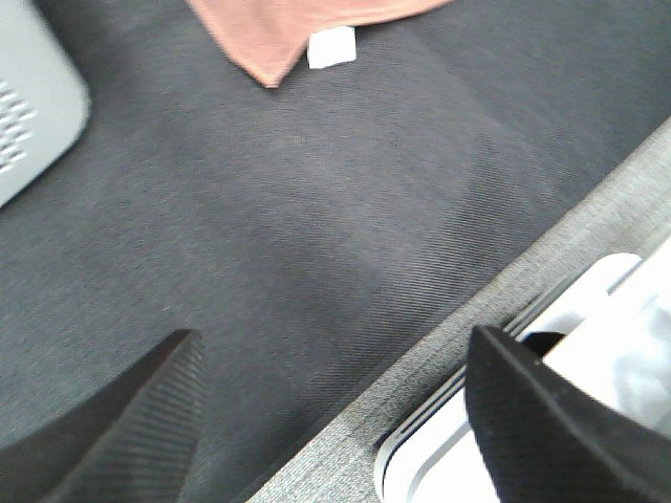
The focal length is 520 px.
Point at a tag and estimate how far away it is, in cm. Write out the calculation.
Location: (332, 47)
Endpoints: (307, 53), (354, 42)
Apparent size = sqrt((354 - 307)**2 + (53 - 42)**2) = 48 px
True size ~ 3.5 cm
Distance = focal length * true size / apparent size = 520 * 3.5 / 48 = 37.9 cm
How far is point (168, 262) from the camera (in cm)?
32.5
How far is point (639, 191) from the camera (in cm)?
35.1
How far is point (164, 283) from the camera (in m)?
0.321
